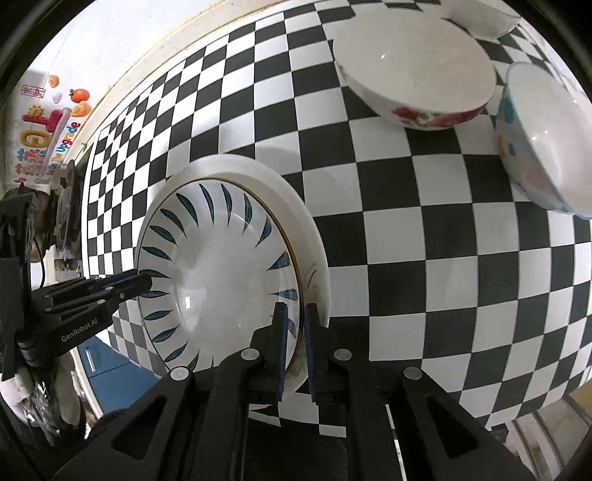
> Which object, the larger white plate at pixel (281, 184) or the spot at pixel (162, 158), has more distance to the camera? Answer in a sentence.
Comparing the larger white plate at pixel (281, 184) with the spot at pixel (162, 158), the object at greater depth is the spot at pixel (162, 158).
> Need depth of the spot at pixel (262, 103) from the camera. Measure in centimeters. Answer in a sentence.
Seen from the camera, the spot at pixel (262, 103) lies at a depth of 18.4 cm.
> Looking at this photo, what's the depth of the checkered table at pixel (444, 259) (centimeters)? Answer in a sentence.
Seen from the camera, the checkered table at pixel (444, 259) lies at a depth of 13.6 cm.
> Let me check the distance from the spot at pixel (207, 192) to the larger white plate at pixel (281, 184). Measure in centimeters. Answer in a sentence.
The vector from the spot at pixel (207, 192) to the larger white plate at pixel (281, 184) has a length of 6.4 cm.
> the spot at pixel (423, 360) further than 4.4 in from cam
Yes
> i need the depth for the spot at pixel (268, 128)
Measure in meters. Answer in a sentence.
The range from the camera to the spot at pixel (268, 128) is 0.182 m.
